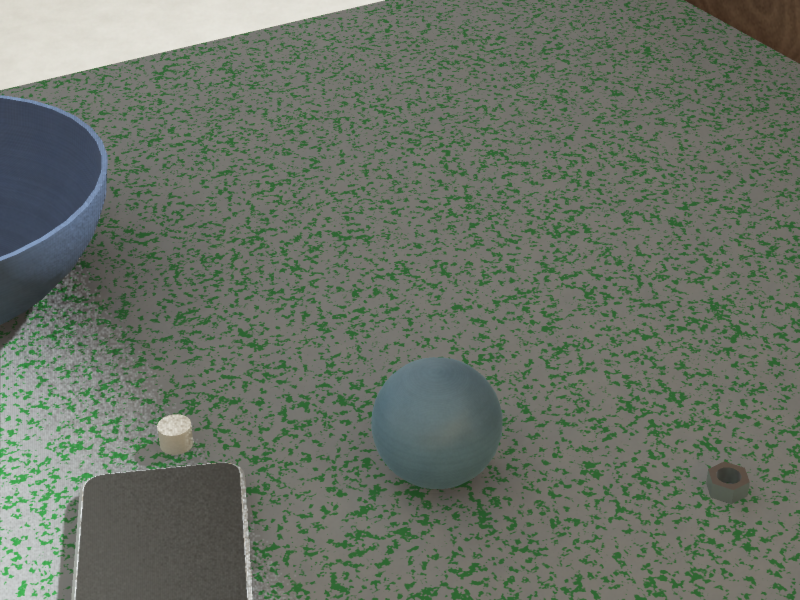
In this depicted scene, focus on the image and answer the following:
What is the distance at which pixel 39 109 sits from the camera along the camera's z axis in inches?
30.87

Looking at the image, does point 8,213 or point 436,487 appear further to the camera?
point 8,213

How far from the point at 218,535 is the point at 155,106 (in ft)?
1.36

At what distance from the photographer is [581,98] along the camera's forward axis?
92.9 centimetres

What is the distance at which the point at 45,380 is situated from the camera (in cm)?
69.5

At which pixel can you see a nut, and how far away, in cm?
(729, 476), 62.4 cm

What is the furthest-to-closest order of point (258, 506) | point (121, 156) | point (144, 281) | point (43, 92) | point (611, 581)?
point (43, 92) > point (121, 156) > point (144, 281) > point (258, 506) > point (611, 581)

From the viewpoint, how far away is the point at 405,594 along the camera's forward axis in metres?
0.58

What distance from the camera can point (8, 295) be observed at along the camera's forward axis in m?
0.68

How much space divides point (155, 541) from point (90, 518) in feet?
0.11

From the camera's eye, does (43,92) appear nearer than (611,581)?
No

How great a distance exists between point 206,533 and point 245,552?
0.81 inches

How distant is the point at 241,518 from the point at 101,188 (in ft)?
0.66

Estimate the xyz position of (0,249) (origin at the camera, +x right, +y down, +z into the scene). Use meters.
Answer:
(-0.218, -0.028, 0.783)

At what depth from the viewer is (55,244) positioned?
67.9 cm

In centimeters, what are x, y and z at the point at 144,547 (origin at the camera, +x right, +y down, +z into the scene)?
(-10.5, 10.2, 58.8)

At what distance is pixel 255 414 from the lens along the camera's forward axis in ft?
2.20

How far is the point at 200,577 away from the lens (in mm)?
574
